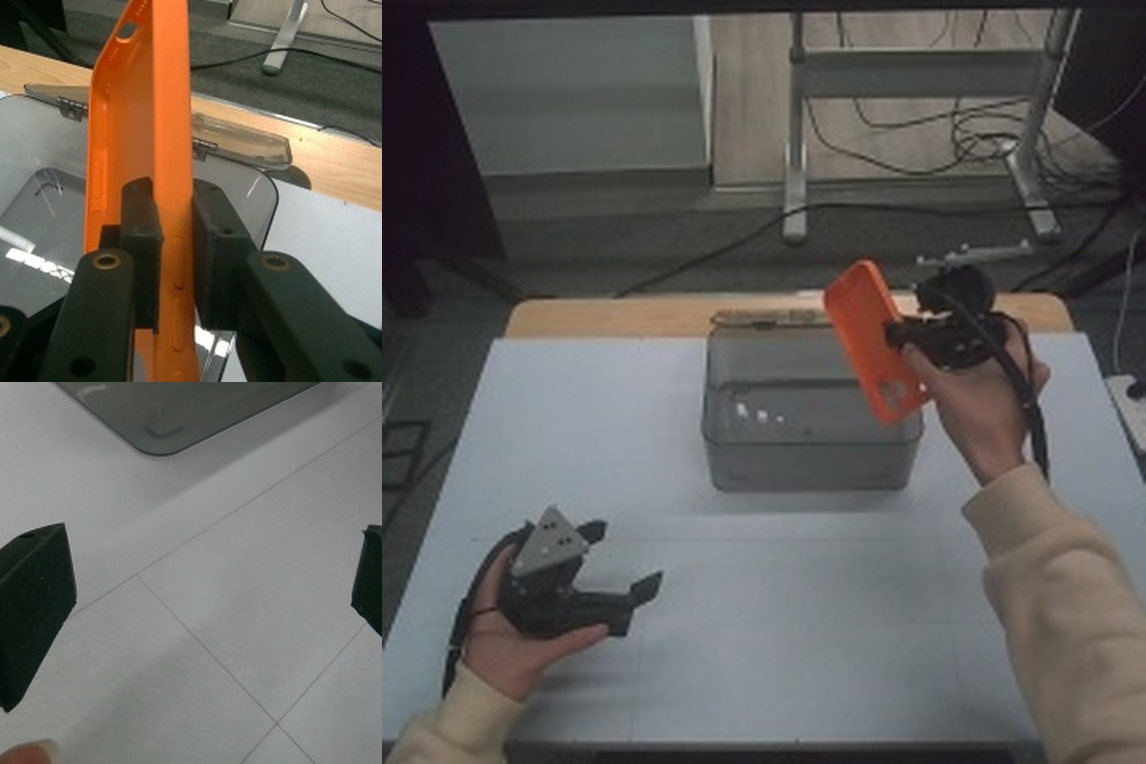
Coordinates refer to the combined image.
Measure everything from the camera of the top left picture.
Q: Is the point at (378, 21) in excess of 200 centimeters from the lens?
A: No.
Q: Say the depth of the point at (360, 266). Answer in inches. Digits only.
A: 12.3
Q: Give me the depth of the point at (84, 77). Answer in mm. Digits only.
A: 461
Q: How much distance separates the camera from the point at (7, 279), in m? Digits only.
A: 0.278
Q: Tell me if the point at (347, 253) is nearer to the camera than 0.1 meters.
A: No.
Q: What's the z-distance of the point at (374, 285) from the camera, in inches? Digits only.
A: 12.0
